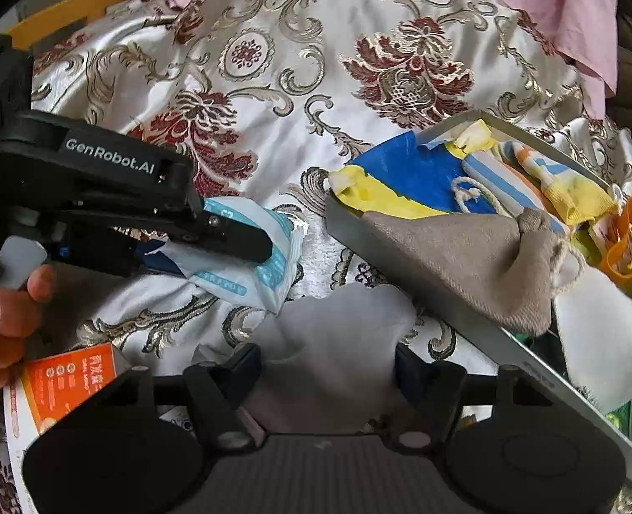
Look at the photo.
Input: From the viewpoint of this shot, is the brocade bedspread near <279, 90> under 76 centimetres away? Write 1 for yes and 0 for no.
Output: 1
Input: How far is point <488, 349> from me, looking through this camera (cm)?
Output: 14.2
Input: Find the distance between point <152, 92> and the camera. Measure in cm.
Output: 28.0
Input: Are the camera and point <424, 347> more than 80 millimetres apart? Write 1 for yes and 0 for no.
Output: 1
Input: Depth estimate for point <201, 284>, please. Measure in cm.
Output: 16.3
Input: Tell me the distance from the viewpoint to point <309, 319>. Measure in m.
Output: 0.163
